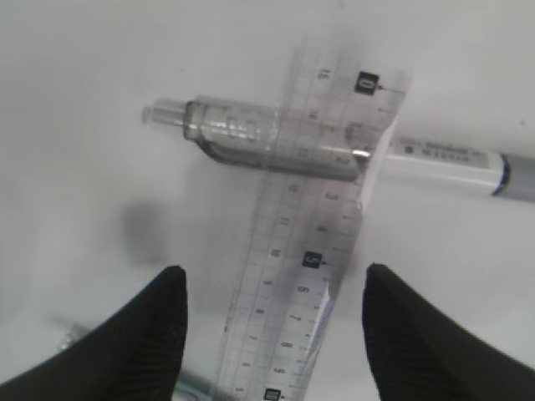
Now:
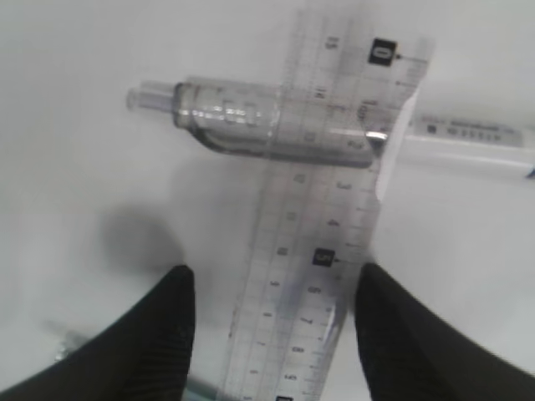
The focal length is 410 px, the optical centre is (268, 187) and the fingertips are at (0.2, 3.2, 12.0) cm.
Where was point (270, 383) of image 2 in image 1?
[260, 376]
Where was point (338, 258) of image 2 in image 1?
[325, 261]
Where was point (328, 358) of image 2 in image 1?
[315, 354]
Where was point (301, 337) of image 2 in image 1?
[290, 333]
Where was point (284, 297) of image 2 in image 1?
[275, 295]
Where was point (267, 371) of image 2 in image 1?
[258, 364]
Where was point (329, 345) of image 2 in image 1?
[316, 341]
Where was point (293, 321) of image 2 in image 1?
[284, 318]
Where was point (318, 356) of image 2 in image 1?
[305, 351]
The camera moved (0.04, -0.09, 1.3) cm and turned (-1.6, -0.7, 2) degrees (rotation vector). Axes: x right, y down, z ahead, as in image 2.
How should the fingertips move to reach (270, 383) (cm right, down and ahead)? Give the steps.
Same point in image 1: (260, 376)
Lens distortion: small
Corrected for the turn = (260, 376) rotated by (1.6, 0.7, -2) degrees = (271, 362)
Shift in y = 362 − 383 = -21 px
Pixels from centre = 362 − 187 = 175 px
Depth = (focal length × move down − pixels from centre × move ahead) ÷ shift = (410 × (-0.09) − 175 × 1.3) ÷ (-21) = (-36.9 − 227.5) ÷ (-21) = -264.4 ÷ (-21) = 12.6 cm
Right of the camera = (x − centre x) × depth ÷ focal length = (270 − 268) × 12.6 ÷ 410 = 0.1 cm
Down from the camera = (y − centre y) × depth ÷ focal length = (383 − 187) × 12.6 ÷ 410 = 6.0 cm
From the fingertips = (right, down, depth) − fingertips = (0.1, 6.0, 12.6) − (0.2, 3.2, 12.0) = (-0.1, 2.8, 0.6) cm
Is that point where the fingertips would close? no
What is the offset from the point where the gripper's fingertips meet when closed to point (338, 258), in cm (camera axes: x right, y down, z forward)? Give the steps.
Same point in image 1: (325, 261)
Lens distortion: small
Corrected for the turn = (325, 261) rotated by (1.6, 0.7, -2) degrees = (332, 247)
Shift in y = 247 − 258 = -11 px
Pixels from centre = 247 − 187 = 60 px
Depth = (focal length × move down − pixels from centre × move ahead) ÷ shift = (410 × (-0.09) − 60 × 1.3) ÷ (-11) = (-36.9 − 78) ÷ (-11) = -114.9 ÷ (-11) = 10.4 cm
Right of the camera = (x − centre x) × depth ÷ focal length = (338 − 268) × 10.4 ÷ 410 = 1.8 cm
Down from the camera = (y − centre y) × depth ÷ focal length = (258 − 187) × 10.4 ÷ 410 = 1.8 cm
From the fingertips = (right, down, depth) − fingertips = (1.8, 1.8, 10.4) − (0.2, 3.2, 12.0) = (1.6, -1.4, -1.6) cm
Is that point where the fingertips would close? no
